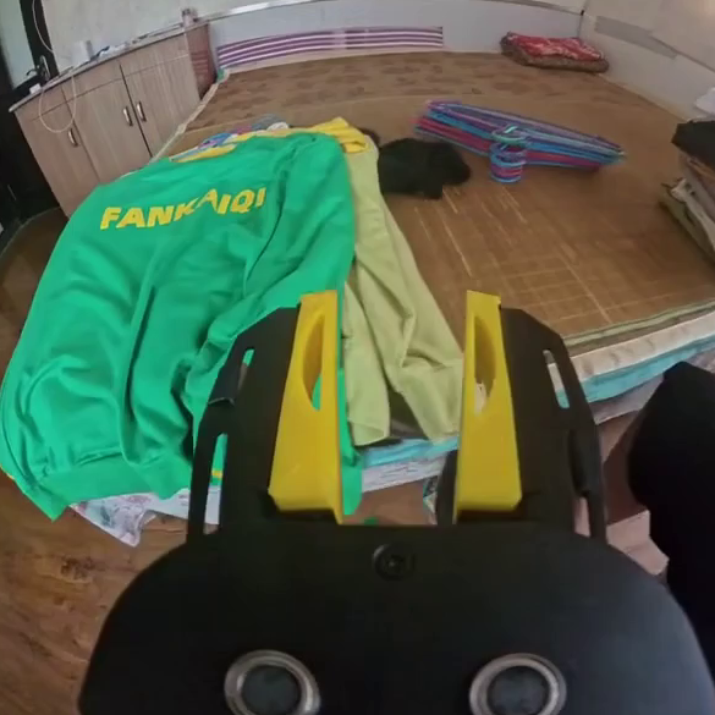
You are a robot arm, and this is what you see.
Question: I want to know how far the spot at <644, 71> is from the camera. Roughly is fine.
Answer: 90 centimetres

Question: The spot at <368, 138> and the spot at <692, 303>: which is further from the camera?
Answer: the spot at <368, 138>

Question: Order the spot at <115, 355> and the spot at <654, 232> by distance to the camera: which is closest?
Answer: the spot at <115, 355>

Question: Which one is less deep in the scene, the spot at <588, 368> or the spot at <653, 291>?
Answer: the spot at <588, 368>

